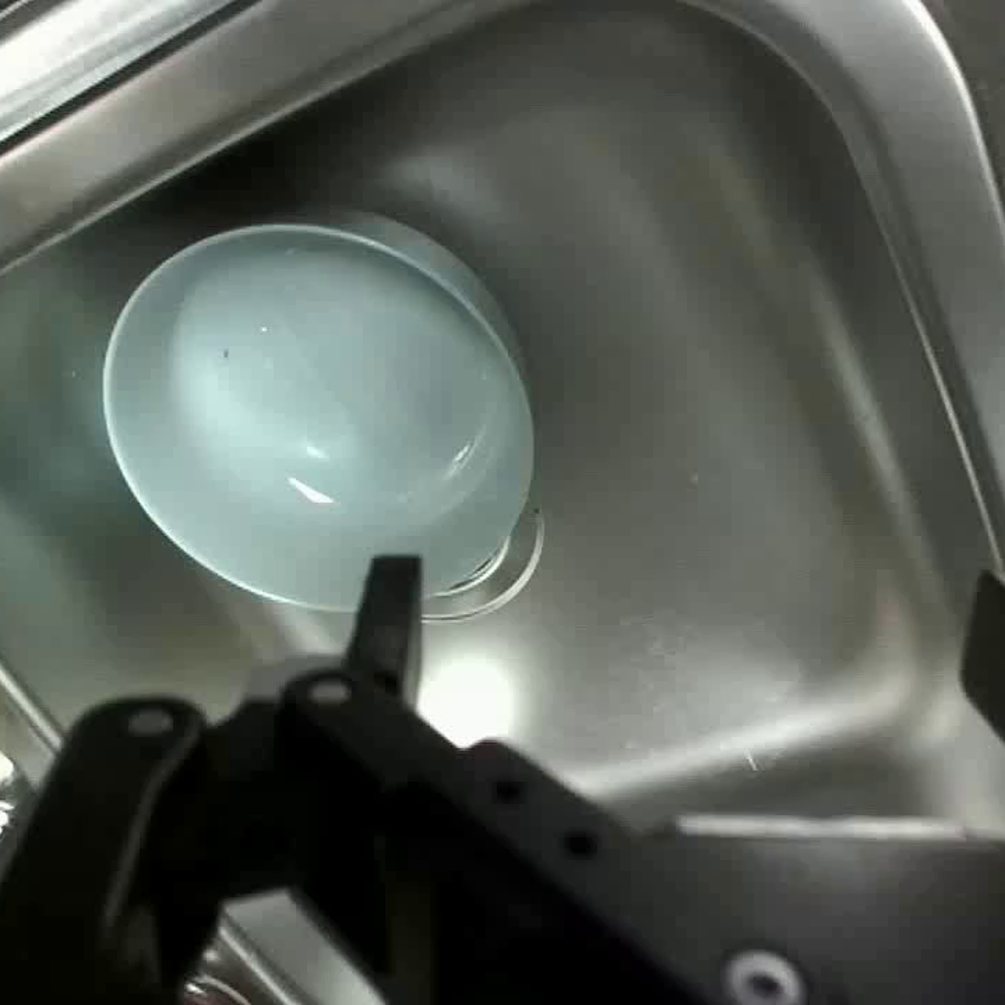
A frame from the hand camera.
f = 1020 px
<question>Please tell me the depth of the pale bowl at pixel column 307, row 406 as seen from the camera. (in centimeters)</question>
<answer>47.5 cm</answer>
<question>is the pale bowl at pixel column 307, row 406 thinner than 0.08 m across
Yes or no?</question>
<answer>No</answer>
